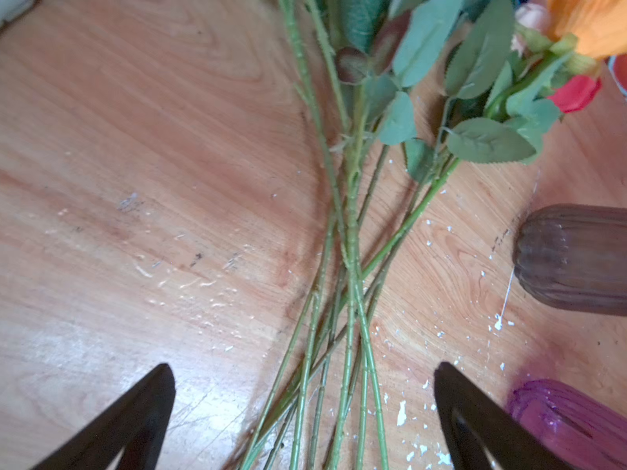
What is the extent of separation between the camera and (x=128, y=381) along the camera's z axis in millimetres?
151

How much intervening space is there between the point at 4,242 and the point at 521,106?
0.356 meters

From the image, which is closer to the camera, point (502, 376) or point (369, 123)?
point (369, 123)

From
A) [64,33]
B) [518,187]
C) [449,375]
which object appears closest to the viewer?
[449,375]

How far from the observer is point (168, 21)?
0.150 meters

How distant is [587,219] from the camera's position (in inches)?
9.90

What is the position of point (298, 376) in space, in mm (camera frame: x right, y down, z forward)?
(-11, 95, 193)

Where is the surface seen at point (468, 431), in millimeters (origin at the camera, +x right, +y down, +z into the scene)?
(46, 55, 83)

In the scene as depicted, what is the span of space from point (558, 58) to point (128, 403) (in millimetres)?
318

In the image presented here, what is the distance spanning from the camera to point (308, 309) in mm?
197

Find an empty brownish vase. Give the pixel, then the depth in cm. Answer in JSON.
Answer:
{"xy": [591, 261], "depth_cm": 24.0}

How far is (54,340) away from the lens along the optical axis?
0.136 m

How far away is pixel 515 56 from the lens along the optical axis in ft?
0.724

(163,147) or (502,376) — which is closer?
(163,147)

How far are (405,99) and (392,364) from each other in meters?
0.197

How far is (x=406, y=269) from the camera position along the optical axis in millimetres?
235

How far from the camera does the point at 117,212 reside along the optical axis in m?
0.145
